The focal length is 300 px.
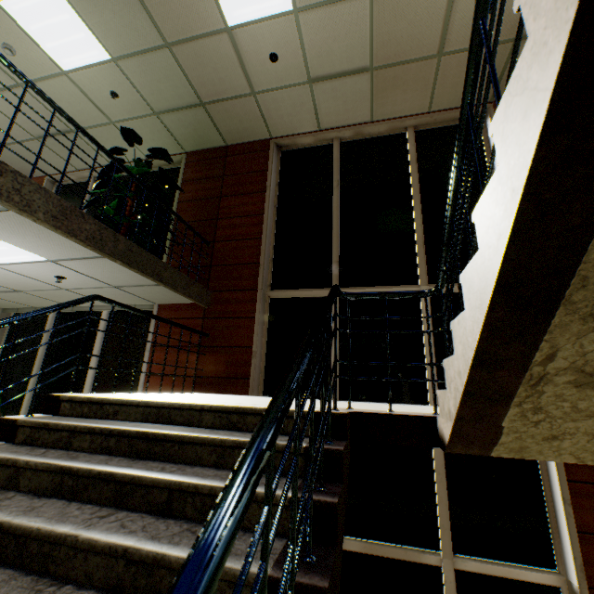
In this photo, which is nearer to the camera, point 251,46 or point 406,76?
point 251,46

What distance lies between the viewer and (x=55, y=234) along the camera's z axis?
9.96 ft

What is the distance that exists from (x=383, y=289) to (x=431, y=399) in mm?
1757

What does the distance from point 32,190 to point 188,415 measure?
2.33m

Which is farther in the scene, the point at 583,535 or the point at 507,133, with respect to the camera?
the point at 583,535

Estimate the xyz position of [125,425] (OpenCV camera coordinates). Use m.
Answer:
(-1.26, 0.95, 2.19)

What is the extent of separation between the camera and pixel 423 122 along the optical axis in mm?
5477

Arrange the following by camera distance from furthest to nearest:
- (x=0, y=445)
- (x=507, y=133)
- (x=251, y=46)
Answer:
(x=251, y=46), (x=0, y=445), (x=507, y=133)

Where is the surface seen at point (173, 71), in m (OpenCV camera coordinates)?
(-2.05, -3.72, 4.90)

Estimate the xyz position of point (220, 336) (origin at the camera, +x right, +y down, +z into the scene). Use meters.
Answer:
(-1.31, 0.67, 5.07)

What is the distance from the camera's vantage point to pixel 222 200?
595 centimetres

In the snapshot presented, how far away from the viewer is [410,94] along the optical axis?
5.09 meters

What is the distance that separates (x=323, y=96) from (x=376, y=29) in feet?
4.05

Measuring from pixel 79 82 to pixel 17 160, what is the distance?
3.51 m

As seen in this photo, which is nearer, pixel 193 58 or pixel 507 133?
pixel 507 133

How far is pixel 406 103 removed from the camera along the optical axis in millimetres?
5254

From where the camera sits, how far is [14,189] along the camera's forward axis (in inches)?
95.0

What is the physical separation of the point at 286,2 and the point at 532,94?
186 inches

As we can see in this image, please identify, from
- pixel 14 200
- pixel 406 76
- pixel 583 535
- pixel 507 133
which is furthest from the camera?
pixel 406 76

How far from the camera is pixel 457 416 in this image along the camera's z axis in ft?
5.24

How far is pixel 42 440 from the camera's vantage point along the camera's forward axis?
221 centimetres

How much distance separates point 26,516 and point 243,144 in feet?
21.2

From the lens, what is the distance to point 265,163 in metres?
5.97
